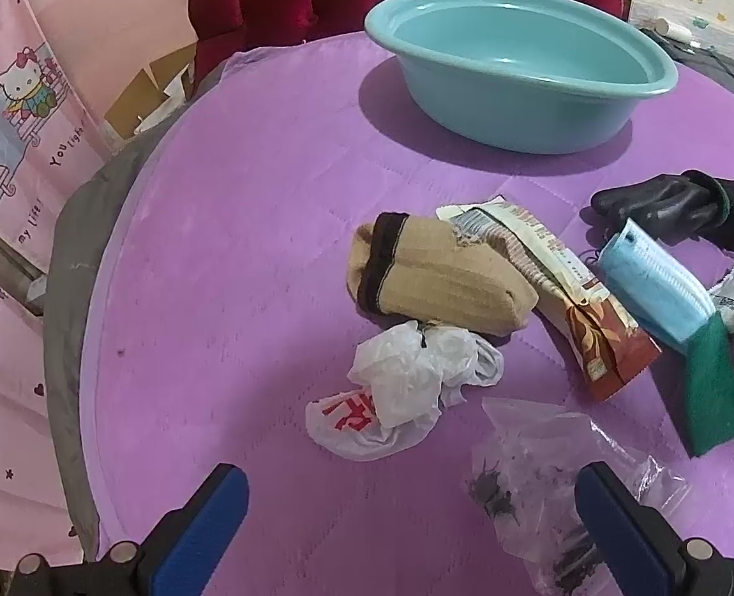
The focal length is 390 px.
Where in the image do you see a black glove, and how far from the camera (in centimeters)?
[671,203], 20.0 centimeters

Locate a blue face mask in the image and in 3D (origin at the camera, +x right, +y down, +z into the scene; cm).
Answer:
(651, 283), at (15.8, -1.4, 17.8)

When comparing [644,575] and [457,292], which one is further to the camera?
[457,292]

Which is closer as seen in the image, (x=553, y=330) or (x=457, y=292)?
(x=457, y=292)

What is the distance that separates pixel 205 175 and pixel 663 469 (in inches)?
15.90

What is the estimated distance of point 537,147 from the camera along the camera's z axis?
27.0 centimetres

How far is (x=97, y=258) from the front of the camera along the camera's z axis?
11.40 inches

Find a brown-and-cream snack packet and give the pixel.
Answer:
[581, 309]

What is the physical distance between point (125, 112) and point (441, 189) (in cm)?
113.2

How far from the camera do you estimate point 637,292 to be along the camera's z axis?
0.18 m

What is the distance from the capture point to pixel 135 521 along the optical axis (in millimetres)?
183

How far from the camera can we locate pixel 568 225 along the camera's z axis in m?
0.25

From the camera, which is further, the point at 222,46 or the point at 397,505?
the point at 222,46

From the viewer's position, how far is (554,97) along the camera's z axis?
8.23 inches

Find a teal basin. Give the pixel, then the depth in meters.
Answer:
(517,84), 0.201 meters

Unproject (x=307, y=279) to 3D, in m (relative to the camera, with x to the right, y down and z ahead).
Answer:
(-0.038, -0.012, 0.250)

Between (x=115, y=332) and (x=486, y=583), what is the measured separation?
29.3 cm

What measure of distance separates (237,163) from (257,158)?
19 millimetres

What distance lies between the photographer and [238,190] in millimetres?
307

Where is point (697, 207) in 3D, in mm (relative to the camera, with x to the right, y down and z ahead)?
(229, -76, 201)

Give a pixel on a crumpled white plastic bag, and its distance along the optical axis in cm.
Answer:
[408, 385], 16.9 cm

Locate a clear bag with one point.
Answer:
[550,499]

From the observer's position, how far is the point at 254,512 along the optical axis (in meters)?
0.18
